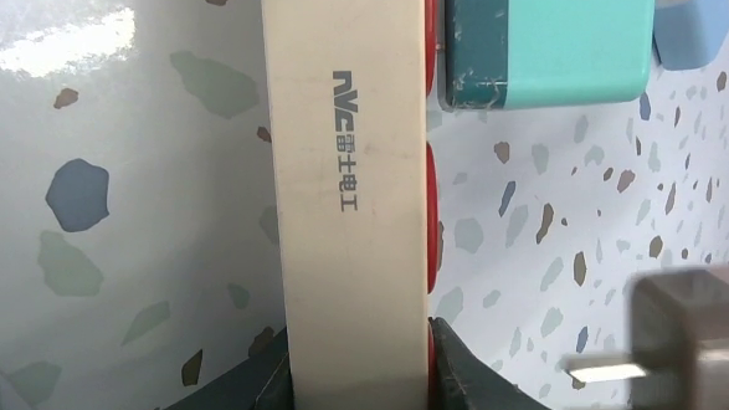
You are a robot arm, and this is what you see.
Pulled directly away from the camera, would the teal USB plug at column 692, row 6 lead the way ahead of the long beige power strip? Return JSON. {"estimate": "yes"}
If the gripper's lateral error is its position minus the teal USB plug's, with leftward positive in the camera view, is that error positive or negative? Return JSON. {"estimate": "positive"}
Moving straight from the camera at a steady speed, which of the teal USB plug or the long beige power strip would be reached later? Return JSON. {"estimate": "the teal USB plug"}
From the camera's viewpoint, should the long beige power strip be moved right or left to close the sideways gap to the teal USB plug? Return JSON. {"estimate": "right"}
